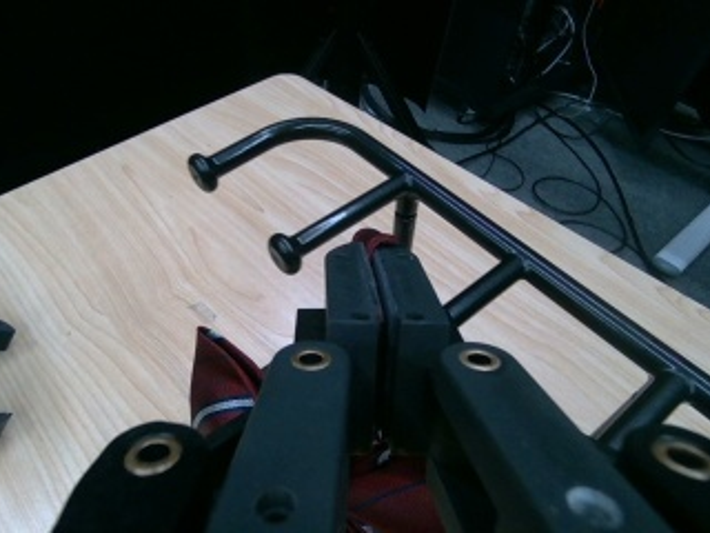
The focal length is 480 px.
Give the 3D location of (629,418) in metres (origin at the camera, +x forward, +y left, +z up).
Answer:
(0.104, -0.057, -0.032)

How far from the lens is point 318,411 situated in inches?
2.45

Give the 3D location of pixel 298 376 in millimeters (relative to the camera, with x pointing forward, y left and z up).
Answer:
(70, 8, -16)

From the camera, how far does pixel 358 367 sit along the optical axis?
83 millimetres

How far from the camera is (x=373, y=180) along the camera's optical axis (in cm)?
44.7

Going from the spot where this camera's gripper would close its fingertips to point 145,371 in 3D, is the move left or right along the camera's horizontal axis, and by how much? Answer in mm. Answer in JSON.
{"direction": "left", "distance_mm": 141}

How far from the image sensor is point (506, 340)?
339 mm

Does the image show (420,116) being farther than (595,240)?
Yes

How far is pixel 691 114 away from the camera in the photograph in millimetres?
1699

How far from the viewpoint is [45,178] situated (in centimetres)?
43.0

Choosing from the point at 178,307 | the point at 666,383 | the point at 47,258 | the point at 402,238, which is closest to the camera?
the point at 666,383

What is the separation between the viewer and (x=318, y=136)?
0.557ft

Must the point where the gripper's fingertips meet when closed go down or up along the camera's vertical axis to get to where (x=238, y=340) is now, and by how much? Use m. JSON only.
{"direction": "down", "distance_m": 0.043}

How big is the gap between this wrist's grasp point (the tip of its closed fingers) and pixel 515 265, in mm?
45

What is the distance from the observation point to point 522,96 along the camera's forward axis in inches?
62.29

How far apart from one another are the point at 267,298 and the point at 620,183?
56.88 inches

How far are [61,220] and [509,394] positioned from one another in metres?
0.431

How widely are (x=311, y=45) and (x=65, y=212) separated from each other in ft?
3.801

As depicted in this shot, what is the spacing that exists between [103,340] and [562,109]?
177.3 cm

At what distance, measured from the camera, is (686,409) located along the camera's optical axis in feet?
1.026

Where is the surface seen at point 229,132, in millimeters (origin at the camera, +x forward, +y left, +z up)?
(489, 129, 138)

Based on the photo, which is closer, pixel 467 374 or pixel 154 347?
pixel 467 374

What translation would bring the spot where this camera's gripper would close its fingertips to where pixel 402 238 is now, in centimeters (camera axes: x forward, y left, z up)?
(5.9, -1.4, 1.8)

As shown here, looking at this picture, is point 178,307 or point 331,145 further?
point 331,145

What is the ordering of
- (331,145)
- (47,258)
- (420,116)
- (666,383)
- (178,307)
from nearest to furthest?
(666,383) → (178,307) → (47,258) → (331,145) → (420,116)

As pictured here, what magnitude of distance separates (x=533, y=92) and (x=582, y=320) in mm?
1689
